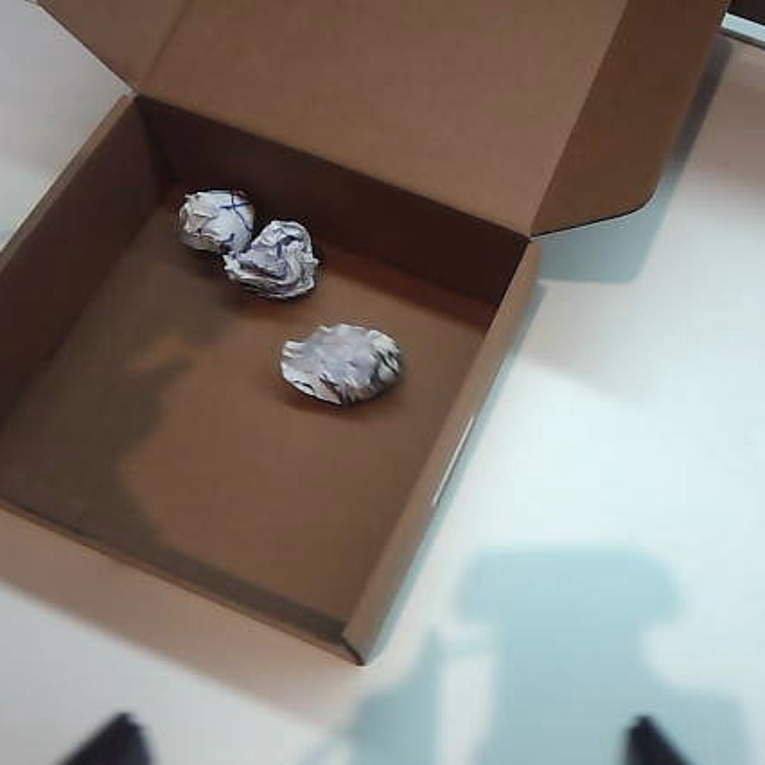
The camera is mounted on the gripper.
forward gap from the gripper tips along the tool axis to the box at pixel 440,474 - 20 centimeters.
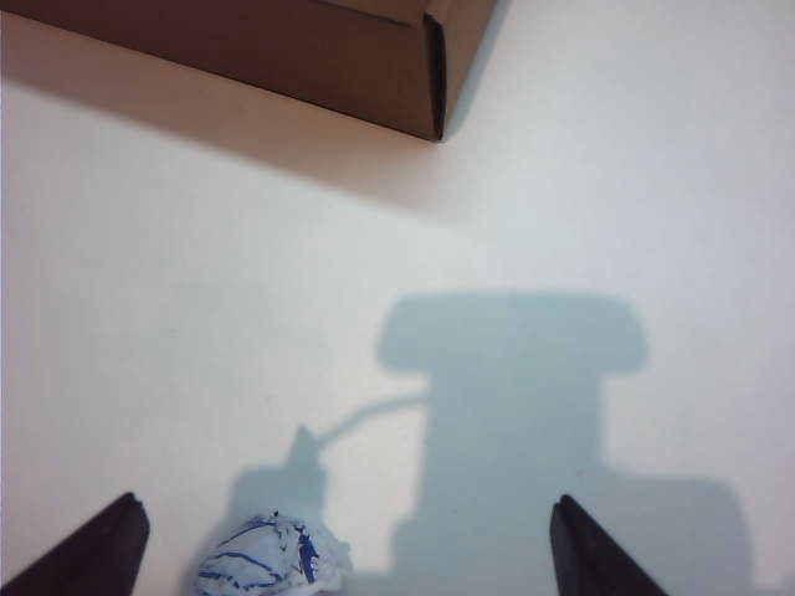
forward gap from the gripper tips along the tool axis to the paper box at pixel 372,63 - 12 centimeters.
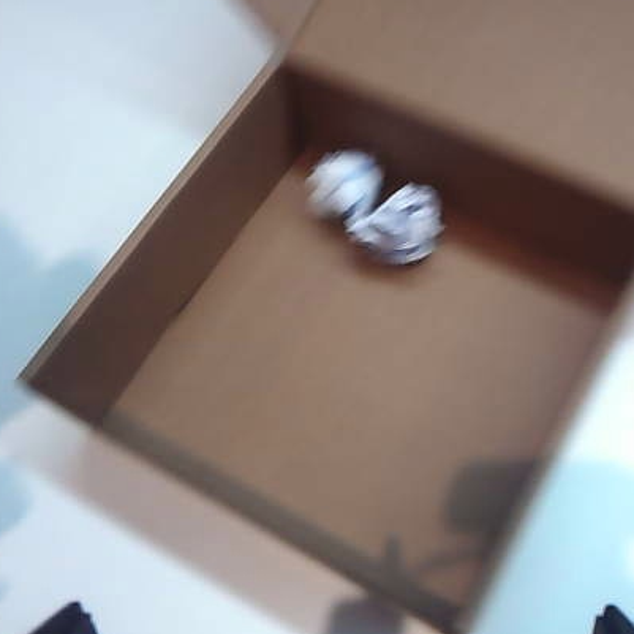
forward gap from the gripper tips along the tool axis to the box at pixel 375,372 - 23 centimeters.
